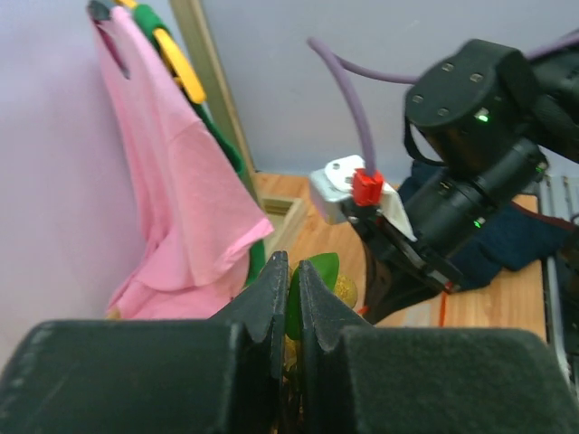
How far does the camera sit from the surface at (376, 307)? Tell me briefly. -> Roughly 0.326 metres from the viewpoint.
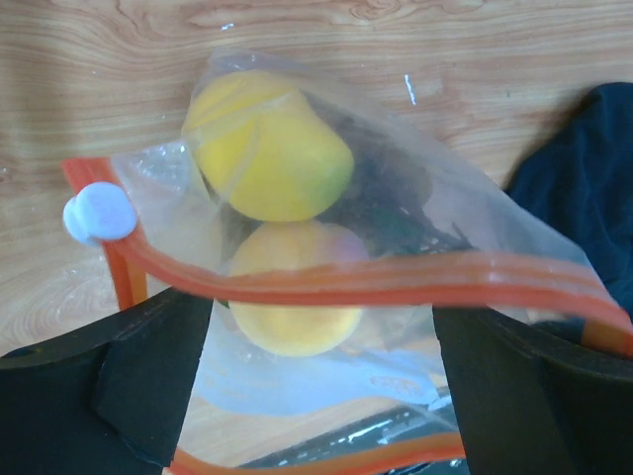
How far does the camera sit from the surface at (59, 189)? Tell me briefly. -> Roughly 0.259 metres from the viewpoint.
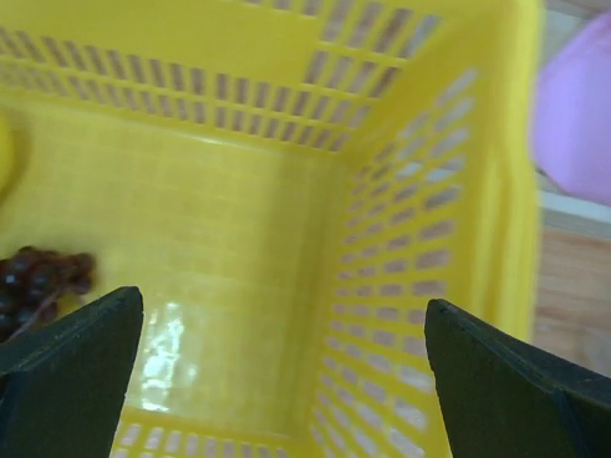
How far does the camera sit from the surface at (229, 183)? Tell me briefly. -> Roughly 0.433 metres from the viewpoint.
